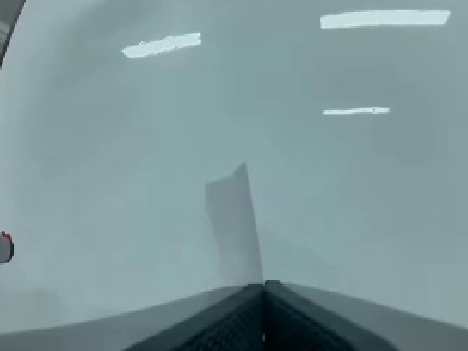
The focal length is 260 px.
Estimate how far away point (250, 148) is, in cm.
24.0
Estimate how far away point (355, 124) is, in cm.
22.3
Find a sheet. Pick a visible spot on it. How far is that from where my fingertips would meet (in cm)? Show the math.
Where the fingertips would meet: pixel (247, 275), depth ≈ 10.7 cm
Sheet: pixel (234, 217), depth ≈ 23.1 cm
Forward = object depth - fingertip depth = 23.1 - 10.7 = 12.4 cm
Right of the fingertips ≈ -1.9 cm
Down from the fingertips ≈ 0.6 cm
Total distance = sqrt(forward^2 + right^2 + down^2) = sqrt(12.4^2 + (-1.9)^2 + 0.6^2) = 12.6 cm
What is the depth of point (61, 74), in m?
0.322
